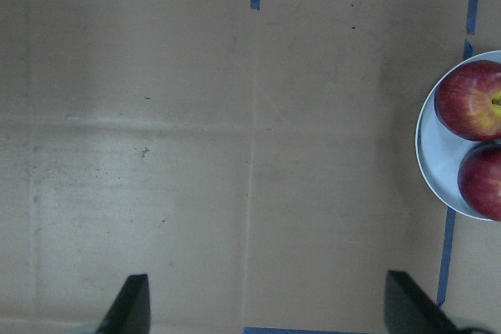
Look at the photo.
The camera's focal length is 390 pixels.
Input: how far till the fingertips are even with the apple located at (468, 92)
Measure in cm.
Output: Roughly 20.5 centimetres
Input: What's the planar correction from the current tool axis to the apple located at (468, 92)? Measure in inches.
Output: Right: 7.9 inches / up: 3.3 inches
